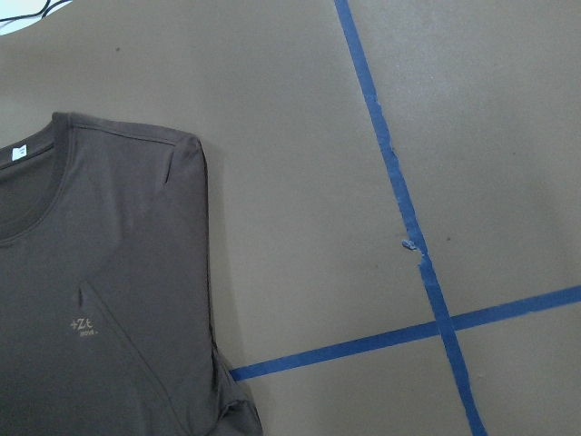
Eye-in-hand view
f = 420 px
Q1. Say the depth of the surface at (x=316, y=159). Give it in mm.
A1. Looks like 338 mm.

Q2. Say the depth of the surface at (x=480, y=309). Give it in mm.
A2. Looks like 289 mm.

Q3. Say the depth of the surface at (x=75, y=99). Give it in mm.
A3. Looks like 422 mm.

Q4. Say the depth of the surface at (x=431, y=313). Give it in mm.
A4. Looks like 298 mm.

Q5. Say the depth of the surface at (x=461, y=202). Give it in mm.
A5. Looks like 301 mm.

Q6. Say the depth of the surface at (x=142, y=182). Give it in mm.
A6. Looks like 386 mm.

